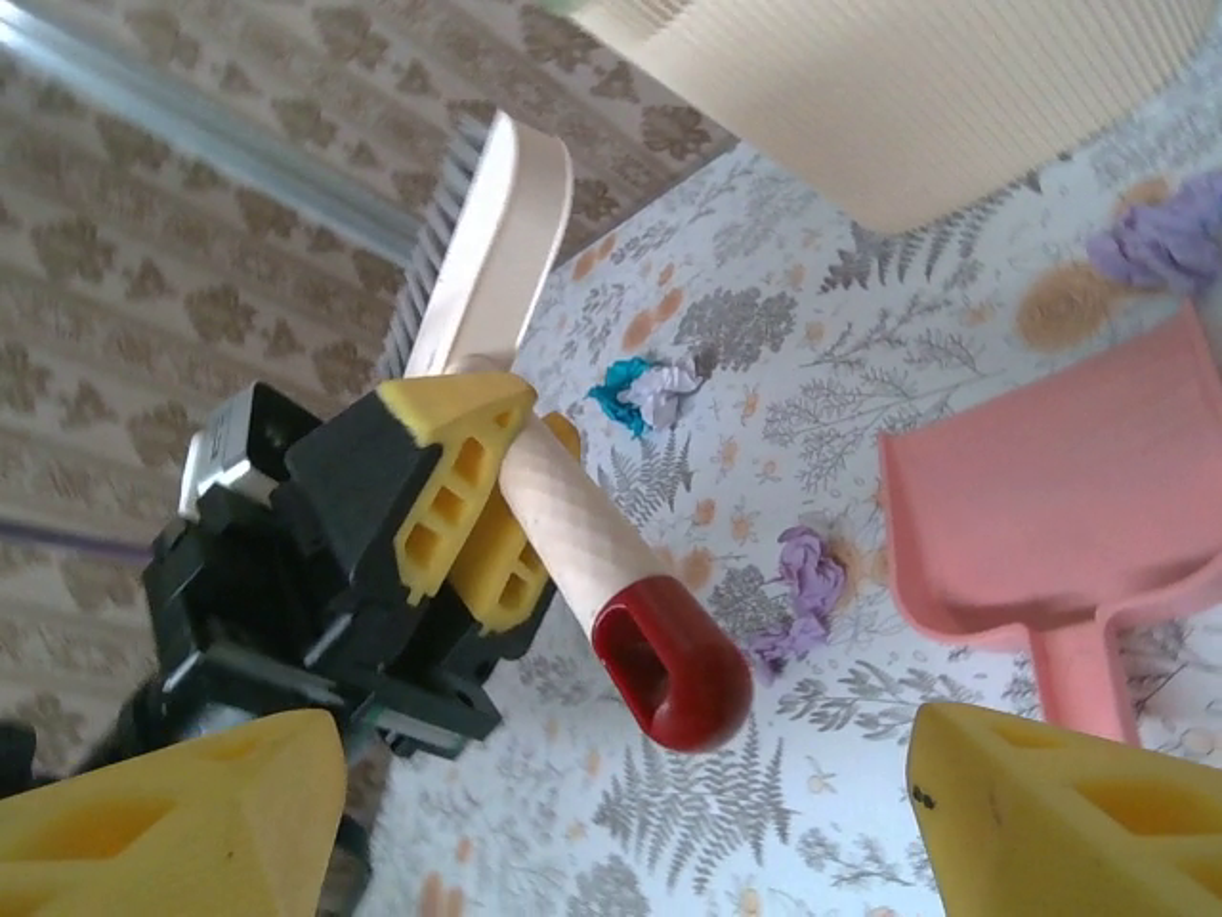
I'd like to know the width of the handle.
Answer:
2.1 cm
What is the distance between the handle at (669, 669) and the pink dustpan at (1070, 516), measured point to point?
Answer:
25.0 cm
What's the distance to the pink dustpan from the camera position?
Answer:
31.0 cm
